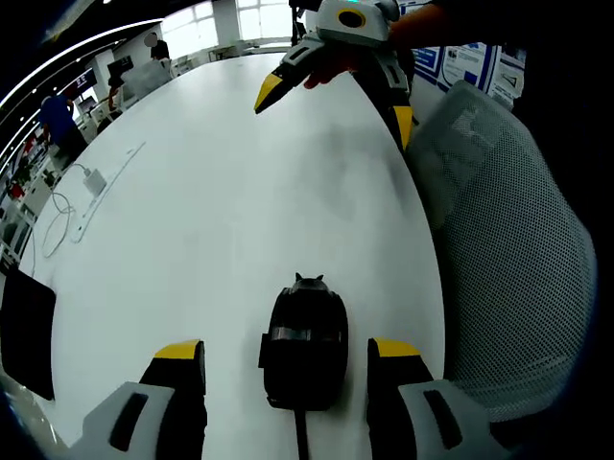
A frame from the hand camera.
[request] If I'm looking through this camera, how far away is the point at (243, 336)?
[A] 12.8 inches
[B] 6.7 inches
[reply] B
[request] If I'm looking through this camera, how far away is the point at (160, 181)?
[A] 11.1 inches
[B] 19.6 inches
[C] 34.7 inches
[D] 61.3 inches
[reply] A
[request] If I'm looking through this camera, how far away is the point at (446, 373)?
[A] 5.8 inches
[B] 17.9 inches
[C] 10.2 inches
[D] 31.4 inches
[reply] A
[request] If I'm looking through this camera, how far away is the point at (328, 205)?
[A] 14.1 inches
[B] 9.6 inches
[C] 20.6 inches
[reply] B
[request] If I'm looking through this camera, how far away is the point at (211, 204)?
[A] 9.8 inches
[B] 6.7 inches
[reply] A
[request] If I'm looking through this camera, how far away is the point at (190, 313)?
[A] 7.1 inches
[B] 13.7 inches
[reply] A
